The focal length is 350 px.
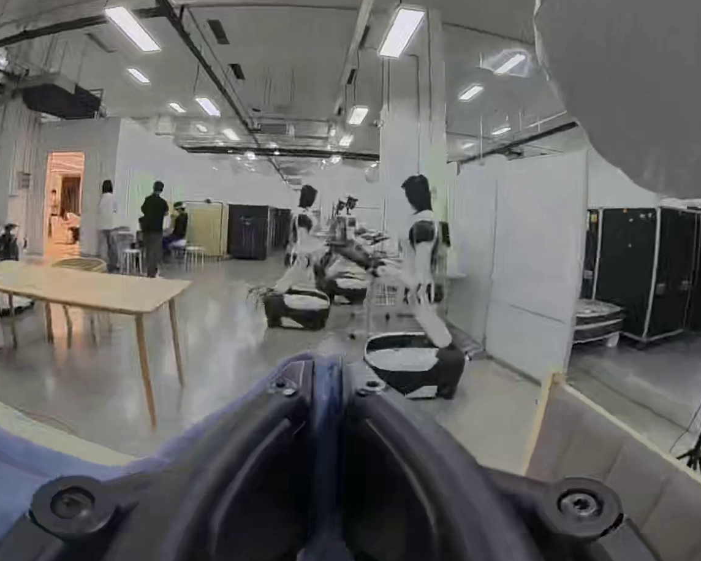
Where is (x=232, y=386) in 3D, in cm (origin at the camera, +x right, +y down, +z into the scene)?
(-84.2, 79.9, 240.0)

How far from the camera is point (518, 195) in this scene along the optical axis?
2596 millimetres

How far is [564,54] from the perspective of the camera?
0.744 meters

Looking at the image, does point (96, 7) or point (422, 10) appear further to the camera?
point (96, 7)

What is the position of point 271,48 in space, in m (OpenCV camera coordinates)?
(-1.720, -5.060, 6.311)

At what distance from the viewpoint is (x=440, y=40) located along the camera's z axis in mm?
5054

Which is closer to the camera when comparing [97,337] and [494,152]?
[97,337]

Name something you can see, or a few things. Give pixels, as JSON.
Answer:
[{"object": "round diffuser", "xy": [664, 28]}]

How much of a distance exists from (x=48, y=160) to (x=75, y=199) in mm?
1151

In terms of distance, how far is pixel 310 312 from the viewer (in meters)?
3.644

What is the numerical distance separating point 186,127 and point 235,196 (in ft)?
6.888

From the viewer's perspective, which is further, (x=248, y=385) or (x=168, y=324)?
(x=168, y=324)

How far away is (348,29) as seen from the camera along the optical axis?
18.292ft

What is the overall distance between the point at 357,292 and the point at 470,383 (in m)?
2.413

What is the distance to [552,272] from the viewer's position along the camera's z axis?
2.304 m

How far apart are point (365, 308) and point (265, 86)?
22.398 feet

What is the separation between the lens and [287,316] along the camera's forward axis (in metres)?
3.614

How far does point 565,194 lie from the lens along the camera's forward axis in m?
2.119
